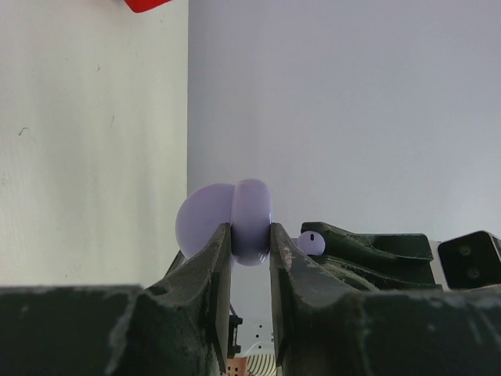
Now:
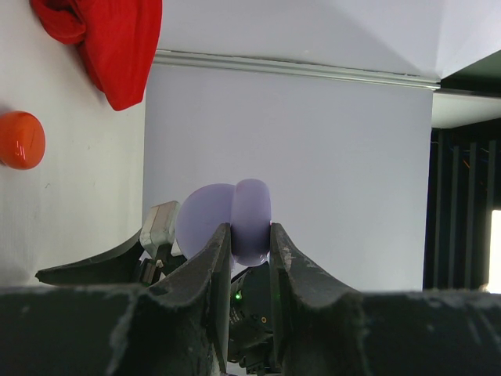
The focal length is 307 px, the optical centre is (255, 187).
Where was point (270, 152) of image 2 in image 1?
[341, 74]
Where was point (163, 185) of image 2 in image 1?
[210, 112]
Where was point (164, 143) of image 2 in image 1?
[211, 60]
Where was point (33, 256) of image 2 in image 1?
[9, 235]
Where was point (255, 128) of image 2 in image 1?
[325, 41]
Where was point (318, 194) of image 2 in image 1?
[396, 131]
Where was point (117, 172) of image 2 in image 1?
[148, 100]
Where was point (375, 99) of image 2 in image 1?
out of view
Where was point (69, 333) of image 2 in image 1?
on the gripper
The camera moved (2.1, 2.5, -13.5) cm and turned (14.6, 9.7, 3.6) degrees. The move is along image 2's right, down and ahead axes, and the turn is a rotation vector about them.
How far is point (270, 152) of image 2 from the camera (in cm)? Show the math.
Match in image 1: (341, 74)
Lens distortion: small
Corrected for the turn = (341, 74) rotated by (-14.6, -9.7, -3.6) degrees = (279, 156)
Disparity in x = 279 - 270 = 9 px, too small to triangulate
Estimated depth ≈ 94.0 cm
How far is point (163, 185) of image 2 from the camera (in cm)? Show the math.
Match in image 1: (210, 112)
Lens distortion: small
Corrected for the turn = (210, 112) rotated by (-14.6, -9.7, -3.6) degrees = (155, 195)
Disparity in y = 195 - 185 = 10 px
Pixels from centre = 195 - 187 = 8 px
Depth = (focal length * move down - pixels from centre * move ahead) / disparity = (307 * 2.5 - 8 * (-13.5)) / 10 = (767.5 - (-108)) / 10 = 875.5 / 10 = 87.5 cm
